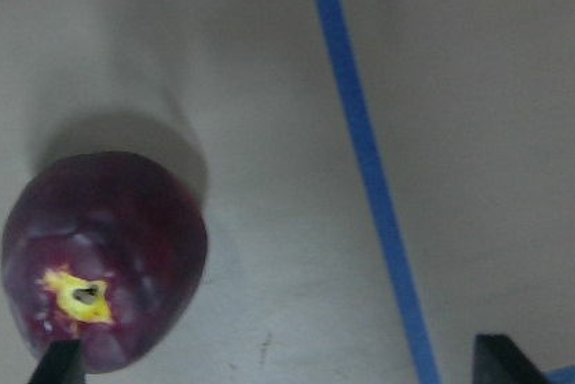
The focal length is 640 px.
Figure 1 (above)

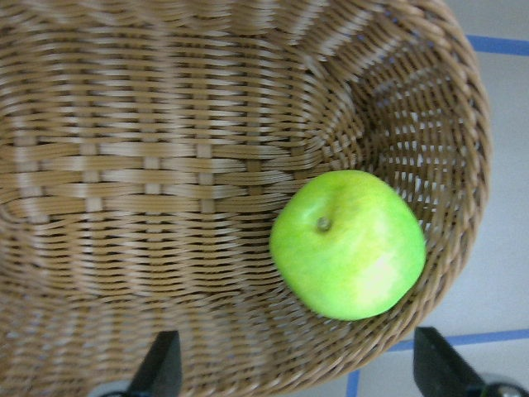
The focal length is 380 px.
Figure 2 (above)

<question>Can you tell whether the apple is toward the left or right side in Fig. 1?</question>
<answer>Left.</answer>
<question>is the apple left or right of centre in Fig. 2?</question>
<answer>Right.</answer>
